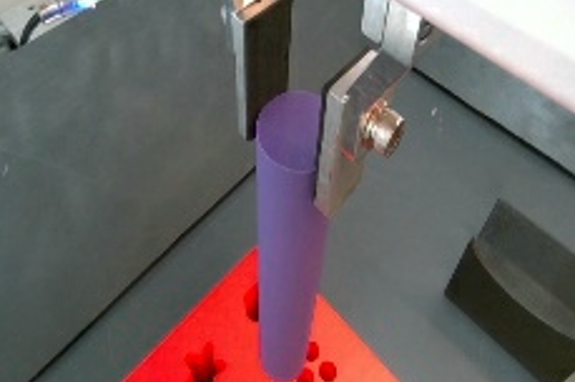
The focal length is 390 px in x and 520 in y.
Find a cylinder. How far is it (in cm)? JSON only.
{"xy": [292, 234], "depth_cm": 16.8}
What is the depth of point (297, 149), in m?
0.149
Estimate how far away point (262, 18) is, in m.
0.139
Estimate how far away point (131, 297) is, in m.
0.428
